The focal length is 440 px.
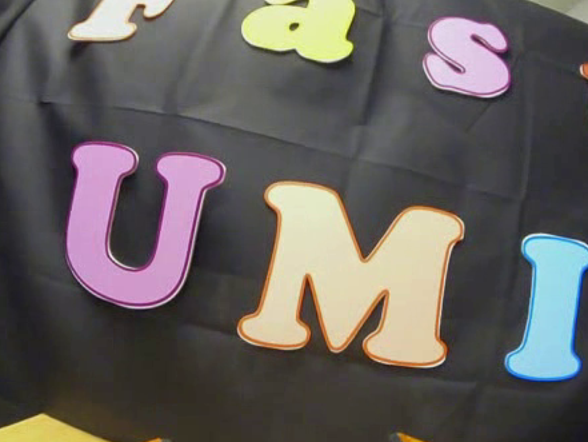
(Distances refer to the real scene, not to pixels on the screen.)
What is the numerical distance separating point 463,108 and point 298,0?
1.600ft

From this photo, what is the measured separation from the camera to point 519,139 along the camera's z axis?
0.824 meters

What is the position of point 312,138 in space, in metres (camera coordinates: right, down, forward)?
(0.037, -0.182, 0.814)

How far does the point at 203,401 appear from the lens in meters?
0.709

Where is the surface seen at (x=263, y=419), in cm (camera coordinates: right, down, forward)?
(-5.5, 40.9, 70.1)

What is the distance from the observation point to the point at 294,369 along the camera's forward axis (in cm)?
71.5

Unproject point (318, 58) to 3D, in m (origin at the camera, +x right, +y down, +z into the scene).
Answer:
(0.053, -0.401, 0.868)

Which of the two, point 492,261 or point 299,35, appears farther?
point 299,35

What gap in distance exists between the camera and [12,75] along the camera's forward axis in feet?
2.661

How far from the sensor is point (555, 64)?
2.848 ft

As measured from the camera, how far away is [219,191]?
2.542 ft

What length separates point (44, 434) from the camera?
66.4 centimetres

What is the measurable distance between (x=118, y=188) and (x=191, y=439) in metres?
0.568

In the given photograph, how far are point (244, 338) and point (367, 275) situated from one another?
252 mm

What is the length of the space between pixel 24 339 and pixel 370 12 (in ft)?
3.742

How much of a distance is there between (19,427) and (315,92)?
100.9 cm

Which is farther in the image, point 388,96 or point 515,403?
point 388,96

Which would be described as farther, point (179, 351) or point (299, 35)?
point (299, 35)

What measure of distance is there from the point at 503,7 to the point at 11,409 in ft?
5.470

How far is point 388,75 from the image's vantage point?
86.9cm

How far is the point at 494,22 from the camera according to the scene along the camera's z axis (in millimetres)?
907
